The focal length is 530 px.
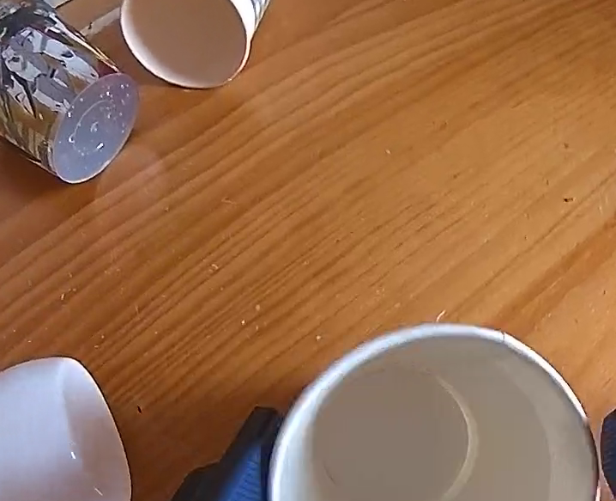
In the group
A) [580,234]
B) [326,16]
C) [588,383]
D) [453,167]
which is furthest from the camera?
[326,16]

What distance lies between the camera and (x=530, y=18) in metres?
0.282

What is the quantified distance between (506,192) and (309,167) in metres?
0.091

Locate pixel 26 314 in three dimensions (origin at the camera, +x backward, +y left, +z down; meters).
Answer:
(-0.220, 0.134, 0.027)

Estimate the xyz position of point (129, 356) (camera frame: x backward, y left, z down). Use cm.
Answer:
(-20.7, 7.6, 4.1)

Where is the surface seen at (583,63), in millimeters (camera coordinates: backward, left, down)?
(-262, -154, -113)

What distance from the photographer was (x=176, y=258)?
225 millimetres

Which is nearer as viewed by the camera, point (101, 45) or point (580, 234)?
point (580, 234)

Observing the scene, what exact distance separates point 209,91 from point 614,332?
228 mm

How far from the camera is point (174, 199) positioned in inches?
9.38

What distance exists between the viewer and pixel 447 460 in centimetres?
11.8

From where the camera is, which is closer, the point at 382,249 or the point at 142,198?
the point at 382,249

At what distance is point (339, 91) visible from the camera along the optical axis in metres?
0.260

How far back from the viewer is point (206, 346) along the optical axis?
0.206 meters

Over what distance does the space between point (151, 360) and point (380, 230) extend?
11.0 cm

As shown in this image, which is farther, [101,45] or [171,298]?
[101,45]

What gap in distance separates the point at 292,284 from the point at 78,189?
0.123 metres

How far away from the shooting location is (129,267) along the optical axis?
22.5cm

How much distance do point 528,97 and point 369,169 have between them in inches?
3.86

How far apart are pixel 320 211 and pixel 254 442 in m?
0.139

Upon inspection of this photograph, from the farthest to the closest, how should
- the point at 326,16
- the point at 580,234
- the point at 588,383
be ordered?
the point at 326,16, the point at 580,234, the point at 588,383

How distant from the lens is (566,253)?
0.210 m

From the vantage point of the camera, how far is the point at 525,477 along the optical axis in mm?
110
